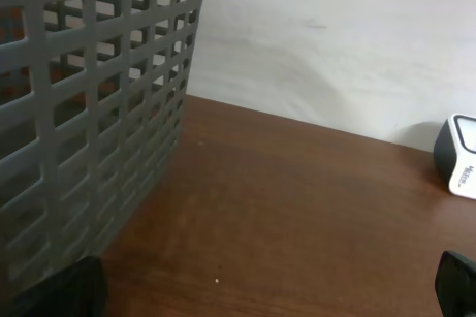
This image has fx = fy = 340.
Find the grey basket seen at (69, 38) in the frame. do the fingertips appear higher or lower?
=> In the frame, the fingertips appear lower than the grey basket seen at (69, 38).
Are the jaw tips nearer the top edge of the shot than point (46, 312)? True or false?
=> True.
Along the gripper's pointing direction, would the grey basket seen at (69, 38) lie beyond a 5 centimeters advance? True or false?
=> true
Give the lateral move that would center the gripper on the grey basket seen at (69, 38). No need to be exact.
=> From here, 4 inches to the left.
